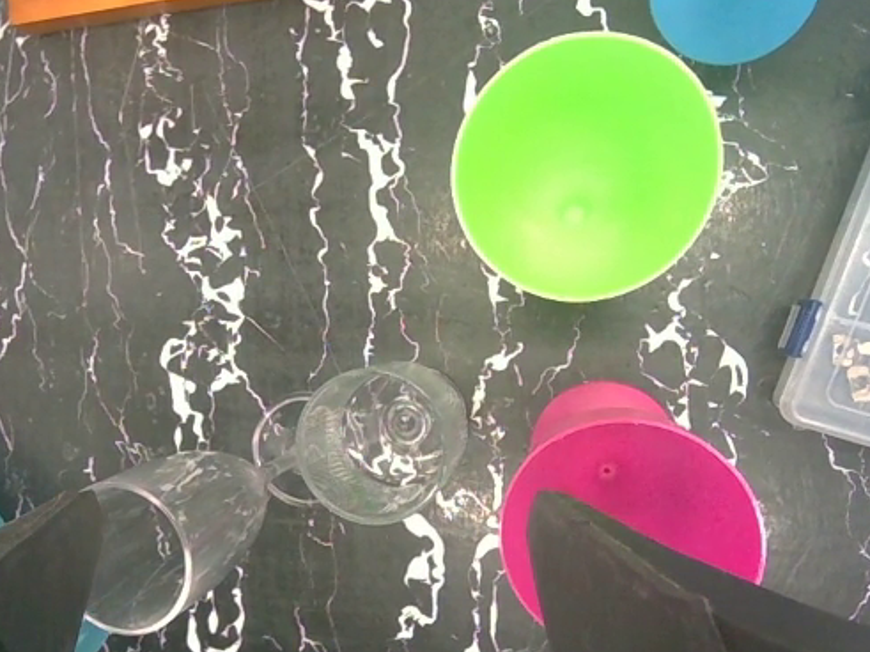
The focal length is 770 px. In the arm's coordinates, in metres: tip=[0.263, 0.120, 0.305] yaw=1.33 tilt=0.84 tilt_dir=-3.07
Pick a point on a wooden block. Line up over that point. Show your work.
Wooden block: pixel (46, 13)
Going straight down, the gripper lands at: (457, 400)
Error right in the image ≈ -0.249 m
Error up in the image ≈ 0.223 m
Image right, in the arm's axes = (cos(yaw), sin(yaw)) = (cos(1.33), sin(1.33)) = (0.238, 0.971)
Image up, in the arm's axes = (-sin(yaw), cos(yaw)) = (-0.971, 0.238)
Move = error right × image right + error up × image up = -0.249 × (0.238, 0.971) + 0.223 × (-0.971, 0.238) = (-0.276, -0.189) m
Target = tip + move = (0.263, 0.120) + (-0.276, -0.189) = (-0.013, -0.069) m
Distance to move = √((-0.276)² + (-0.189)²) = 0.335 m
Already lined up (within 0.02 m)? 0.335 ≥ 0.02, so no
